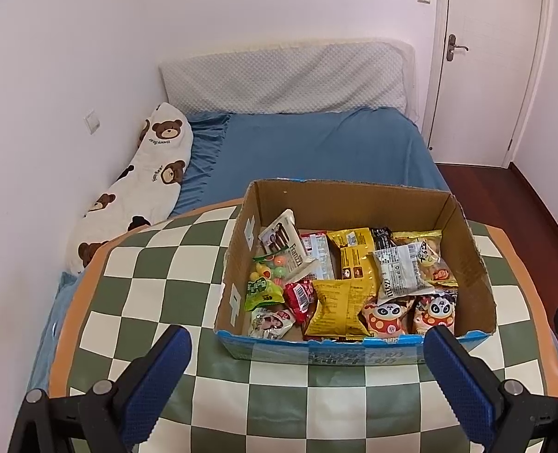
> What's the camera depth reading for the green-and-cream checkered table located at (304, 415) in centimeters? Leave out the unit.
30.8
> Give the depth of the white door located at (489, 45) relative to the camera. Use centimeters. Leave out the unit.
114.0
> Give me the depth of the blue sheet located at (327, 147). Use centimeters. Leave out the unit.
130.5
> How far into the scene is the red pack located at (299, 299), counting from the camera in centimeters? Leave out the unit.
36.5
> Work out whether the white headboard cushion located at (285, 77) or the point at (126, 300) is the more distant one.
white headboard cushion located at (285, 77)
